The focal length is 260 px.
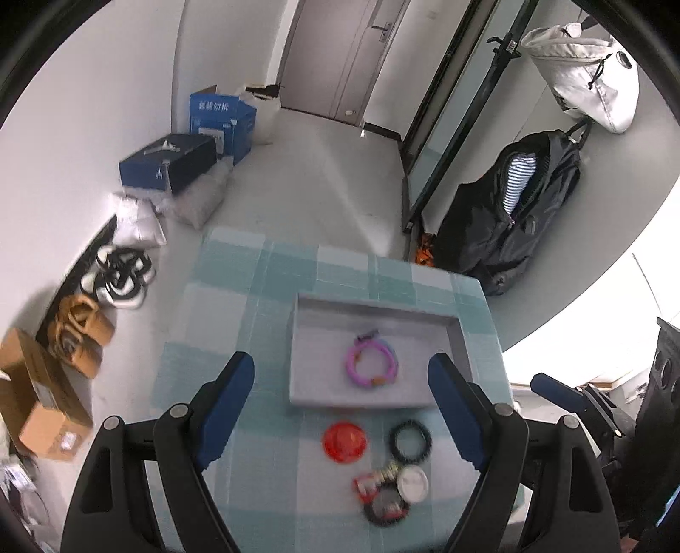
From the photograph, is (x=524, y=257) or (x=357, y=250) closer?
(x=524, y=257)

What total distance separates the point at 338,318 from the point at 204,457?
0.21m

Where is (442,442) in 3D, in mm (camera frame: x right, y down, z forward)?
(116, 172, 244)

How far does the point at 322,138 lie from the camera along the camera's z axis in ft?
5.45

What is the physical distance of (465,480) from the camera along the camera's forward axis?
0.715 feet

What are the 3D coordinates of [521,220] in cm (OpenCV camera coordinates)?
(35.9, -13.8, 41.5)

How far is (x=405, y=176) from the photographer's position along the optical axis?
1.51 m

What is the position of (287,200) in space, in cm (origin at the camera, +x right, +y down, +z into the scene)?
(-23.1, -40.1, 110.8)

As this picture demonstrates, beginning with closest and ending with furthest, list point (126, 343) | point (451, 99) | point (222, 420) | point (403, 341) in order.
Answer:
point (222, 420), point (403, 341), point (126, 343), point (451, 99)

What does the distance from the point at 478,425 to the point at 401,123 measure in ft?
8.24

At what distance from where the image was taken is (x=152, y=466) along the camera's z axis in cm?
14.8

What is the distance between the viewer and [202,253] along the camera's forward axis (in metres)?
0.29

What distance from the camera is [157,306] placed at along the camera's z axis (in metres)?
0.65

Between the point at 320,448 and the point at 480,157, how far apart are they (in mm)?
958

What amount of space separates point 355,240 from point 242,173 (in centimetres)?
65.8

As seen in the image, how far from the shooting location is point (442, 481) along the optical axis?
0.704ft

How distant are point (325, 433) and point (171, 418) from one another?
0.619 feet

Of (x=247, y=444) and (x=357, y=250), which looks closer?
(x=247, y=444)

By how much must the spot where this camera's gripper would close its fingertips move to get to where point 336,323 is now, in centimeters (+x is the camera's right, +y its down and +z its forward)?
(-0.3, 0.0, 14.2)

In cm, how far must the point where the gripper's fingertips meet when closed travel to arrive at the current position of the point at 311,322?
13.9

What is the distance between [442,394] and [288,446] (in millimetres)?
174

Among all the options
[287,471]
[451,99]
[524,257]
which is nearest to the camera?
[287,471]

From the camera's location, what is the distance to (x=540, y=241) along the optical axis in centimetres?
46.0

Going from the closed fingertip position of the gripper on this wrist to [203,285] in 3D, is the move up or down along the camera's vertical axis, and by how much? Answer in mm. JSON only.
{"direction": "up", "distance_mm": 40}

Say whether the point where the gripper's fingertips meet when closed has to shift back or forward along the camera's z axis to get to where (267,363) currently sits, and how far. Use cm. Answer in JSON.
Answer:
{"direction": "forward", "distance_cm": 11.7}

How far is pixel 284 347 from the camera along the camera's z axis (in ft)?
0.86

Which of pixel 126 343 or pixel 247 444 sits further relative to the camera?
pixel 126 343
